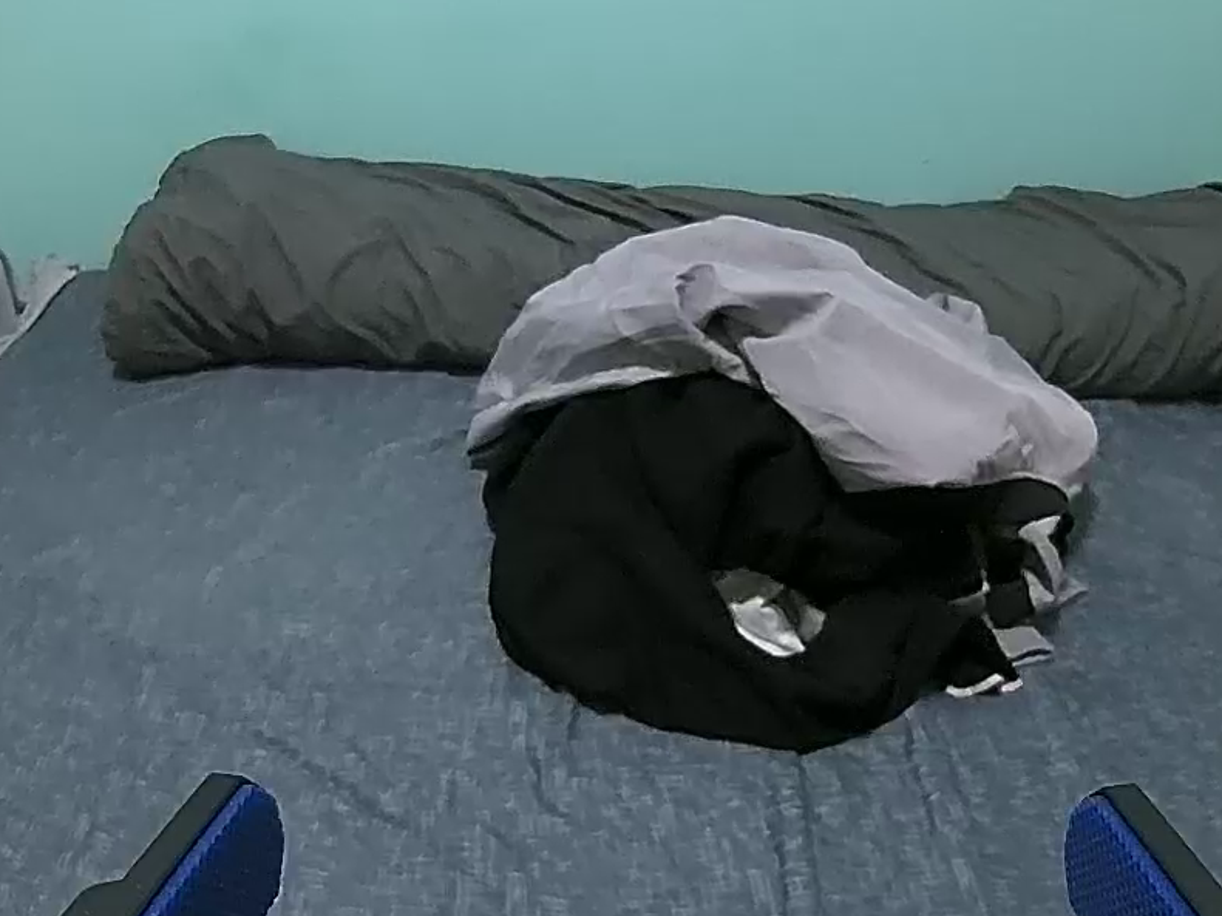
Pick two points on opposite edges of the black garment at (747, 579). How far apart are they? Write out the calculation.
True size ≈ 22.3 cm
Edges: (698, 732), (798, 425)
Size in pixels = √((798 − 698)² + (732 − 425)²) = 323 px
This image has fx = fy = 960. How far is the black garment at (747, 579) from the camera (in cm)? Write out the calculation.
Distance = focal length × true size ÷ size in pixels = 960 × 22.3 ÷ 323 = 66.3 cm
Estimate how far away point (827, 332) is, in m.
0.669
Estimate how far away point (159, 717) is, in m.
0.571
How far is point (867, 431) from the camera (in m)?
0.646
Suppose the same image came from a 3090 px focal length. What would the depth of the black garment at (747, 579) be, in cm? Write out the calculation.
Distance = focal length × true size ÷ size in pixels = 3090 × 22.3 ÷ 323 = 213.3 cm
